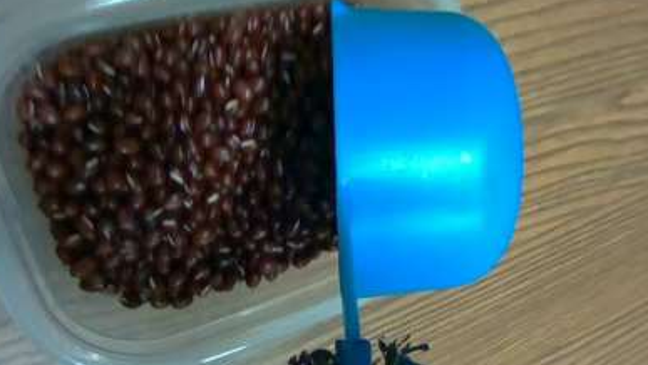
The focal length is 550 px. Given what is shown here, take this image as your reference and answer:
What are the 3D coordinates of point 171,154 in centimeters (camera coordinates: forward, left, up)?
(18.1, 4.9, 0.9)

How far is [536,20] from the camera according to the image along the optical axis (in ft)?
0.94

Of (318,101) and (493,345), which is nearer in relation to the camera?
(318,101)

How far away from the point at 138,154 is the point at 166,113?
0.053 ft

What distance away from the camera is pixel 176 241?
0.18 meters

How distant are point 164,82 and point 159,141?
0.02 m

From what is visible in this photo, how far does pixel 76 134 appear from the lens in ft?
0.56

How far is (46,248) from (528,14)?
0.818ft

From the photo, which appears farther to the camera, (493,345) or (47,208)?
(493,345)

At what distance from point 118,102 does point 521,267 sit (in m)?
0.25

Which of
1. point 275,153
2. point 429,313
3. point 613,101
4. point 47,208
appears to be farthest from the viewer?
point 613,101

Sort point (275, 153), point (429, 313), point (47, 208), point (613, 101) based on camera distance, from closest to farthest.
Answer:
1. point (47, 208)
2. point (275, 153)
3. point (429, 313)
4. point (613, 101)

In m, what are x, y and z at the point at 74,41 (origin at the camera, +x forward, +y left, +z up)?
(0.167, 0.073, 0.042)

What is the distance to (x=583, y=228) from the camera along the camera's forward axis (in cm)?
34.1

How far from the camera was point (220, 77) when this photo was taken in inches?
7.29

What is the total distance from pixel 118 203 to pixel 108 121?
2.6cm

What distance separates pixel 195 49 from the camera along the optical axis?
182 mm

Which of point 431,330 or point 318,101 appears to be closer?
point 318,101

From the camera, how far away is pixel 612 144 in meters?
0.33

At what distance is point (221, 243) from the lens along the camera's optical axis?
0.19 metres

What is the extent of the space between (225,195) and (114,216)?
35 millimetres

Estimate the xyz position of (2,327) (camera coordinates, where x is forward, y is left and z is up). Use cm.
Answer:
(22.0, 12.3, -5.6)

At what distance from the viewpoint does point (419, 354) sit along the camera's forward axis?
0.31 m
